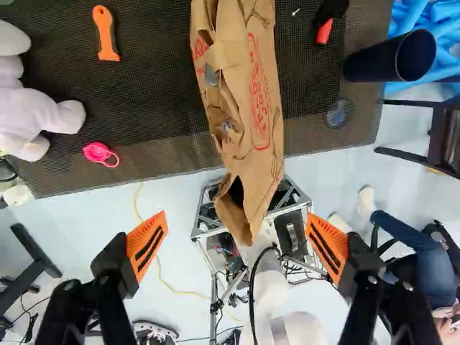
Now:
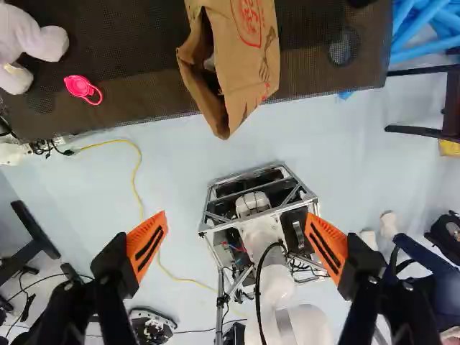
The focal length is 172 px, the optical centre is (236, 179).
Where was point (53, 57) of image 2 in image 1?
[72, 131]
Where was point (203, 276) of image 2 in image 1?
[204, 288]
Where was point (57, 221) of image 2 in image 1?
[58, 242]
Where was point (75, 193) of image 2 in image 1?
[76, 216]
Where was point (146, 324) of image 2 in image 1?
[148, 336]
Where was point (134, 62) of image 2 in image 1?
[150, 130]
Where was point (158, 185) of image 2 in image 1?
[159, 206]
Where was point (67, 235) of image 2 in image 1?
[68, 255]
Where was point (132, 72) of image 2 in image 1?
[148, 139]
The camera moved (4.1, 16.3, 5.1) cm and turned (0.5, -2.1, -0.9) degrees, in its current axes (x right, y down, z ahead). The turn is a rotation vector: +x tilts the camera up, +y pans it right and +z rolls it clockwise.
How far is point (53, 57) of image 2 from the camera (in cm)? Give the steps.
Same point in image 1: (72, 131)
Lens distortion: too large to triangulate
Estimated depth ≈ 37.5 cm
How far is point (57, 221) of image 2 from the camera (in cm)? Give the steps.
Same point in image 1: (58, 242)
Lens distortion: too large to triangulate
Estimated depth ≈ 131.0 cm
